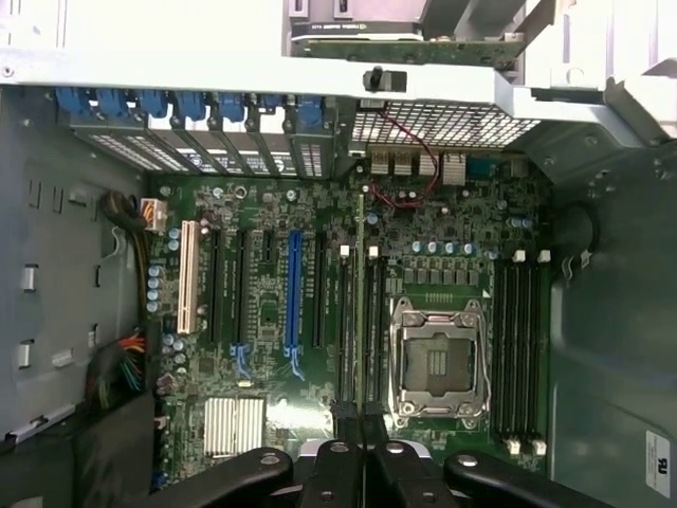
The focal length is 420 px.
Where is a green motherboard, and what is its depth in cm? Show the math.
Position in the image: (259, 373)
Edges: (163, 325), (547, 313)
Apparent span = √((547 - 163)² + (325 - 313)²) = 384 px
True span ≈ 30.6 cm
Distance = focal length · true span / apparent span = 420 · 30.6 / 384 = 33.5 cm
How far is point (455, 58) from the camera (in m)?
0.296
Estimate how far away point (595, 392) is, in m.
0.280
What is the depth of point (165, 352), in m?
0.318
